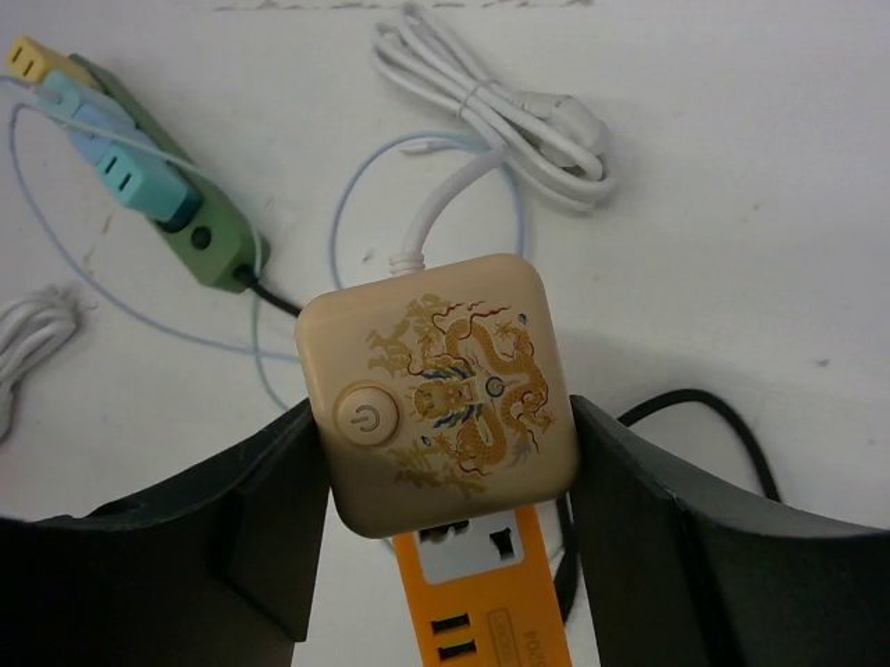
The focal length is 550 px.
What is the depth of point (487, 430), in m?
0.12
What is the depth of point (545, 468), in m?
0.12
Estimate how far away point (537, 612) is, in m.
0.18
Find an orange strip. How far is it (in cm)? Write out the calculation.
Position in the image: (487, 596)
Edge pixels: (411, 616), (554, 585)
Size in the image = √((554 - 411)² + (616 - 585)²) = 146 px
Actual size ≈ 4.7 cm
Distance = focal length · actual size / size in the image = 550 · 4.7 / 146 = 17.7 cm
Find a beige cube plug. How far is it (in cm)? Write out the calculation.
Position in the image: (438, 389)
Edge pixels: (410, 272), (465, 518)
Size in the image = √((465 - 410)² + (518 - 272)²) = 252 px
Actual size ≈ 5.5 cm
Distance = focal length · actual size / size in the image = 550 · 5.5 / 252 = 12.0 cm
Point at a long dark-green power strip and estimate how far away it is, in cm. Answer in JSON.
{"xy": [209, 250], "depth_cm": 35.9}
